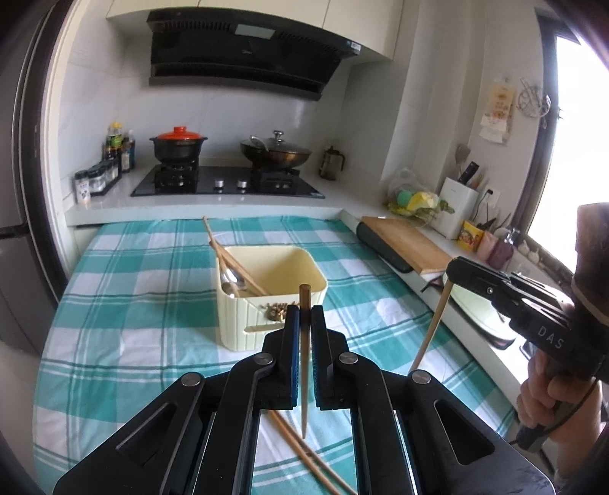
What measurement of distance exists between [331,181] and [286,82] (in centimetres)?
60.2

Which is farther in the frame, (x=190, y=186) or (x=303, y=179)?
(x=303, y=179)

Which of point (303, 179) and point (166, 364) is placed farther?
point (303, 179)

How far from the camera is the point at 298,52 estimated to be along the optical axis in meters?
0.79

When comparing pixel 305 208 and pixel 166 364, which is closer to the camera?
pixel 166 364

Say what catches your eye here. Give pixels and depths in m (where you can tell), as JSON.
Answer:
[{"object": "cream holder", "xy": [244, 324], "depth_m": 0.319}, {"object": "dark-tipped chopstick", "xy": [305, 366]}, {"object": "spoon", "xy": [227, 284]}]

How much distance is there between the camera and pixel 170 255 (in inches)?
20.49

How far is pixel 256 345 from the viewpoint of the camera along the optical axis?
14.10 inches

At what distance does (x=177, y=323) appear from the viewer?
36.6 centimetres

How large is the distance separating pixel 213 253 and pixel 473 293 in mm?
696

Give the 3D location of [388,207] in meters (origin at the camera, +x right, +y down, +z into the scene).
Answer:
(0.398, -0.209, 1.036)

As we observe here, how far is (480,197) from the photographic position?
826 millimetres

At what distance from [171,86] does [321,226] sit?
3.355 ft

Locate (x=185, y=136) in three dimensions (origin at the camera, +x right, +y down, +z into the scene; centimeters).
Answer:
(-45.0, -44.1, 74.2)

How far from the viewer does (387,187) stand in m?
1.02

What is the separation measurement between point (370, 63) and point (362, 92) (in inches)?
7.42

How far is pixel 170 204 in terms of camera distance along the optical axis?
0.64m

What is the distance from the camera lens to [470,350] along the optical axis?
40.4 centimetres
